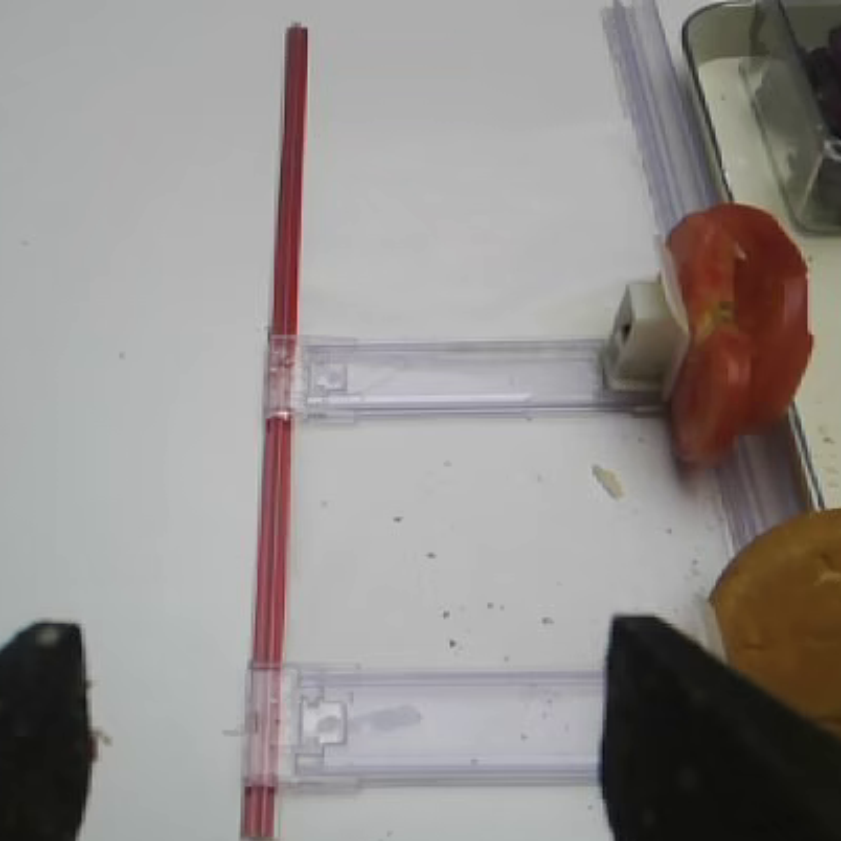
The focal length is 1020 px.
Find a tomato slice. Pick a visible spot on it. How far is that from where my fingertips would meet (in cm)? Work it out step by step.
Where the fingertips would meet: at (347, 690), depth: about 12.1 cm
Tomato slice: at (739, 266), depth: about 35.7 cm
Ahead = object depth - fingertip depth = 35.7 - 12.1 = 23.6 cm
Right of the fingertips: about 13.8 cm
Down from the fingertips: about -9.3 cm
Straight-line distance = sqrt(ahead^2 + right^2 + down^2) = sqrt(23.6^2 + 13.8^2 + (-9.3)^2) = 28.9 cm
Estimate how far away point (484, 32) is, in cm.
52.3
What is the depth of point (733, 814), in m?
0.075
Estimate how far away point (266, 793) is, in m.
0.322
